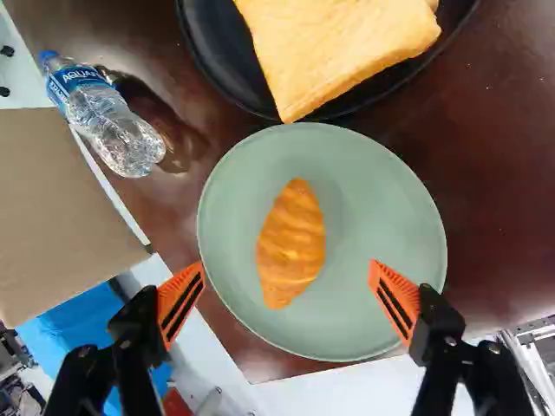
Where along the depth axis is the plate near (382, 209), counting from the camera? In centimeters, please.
19 cm.
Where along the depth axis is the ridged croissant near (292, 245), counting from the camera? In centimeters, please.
19 cm.
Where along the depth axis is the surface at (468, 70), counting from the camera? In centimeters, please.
15 cm.
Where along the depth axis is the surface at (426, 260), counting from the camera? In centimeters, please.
18 cm.
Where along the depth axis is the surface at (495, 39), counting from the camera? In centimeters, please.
14 cm.
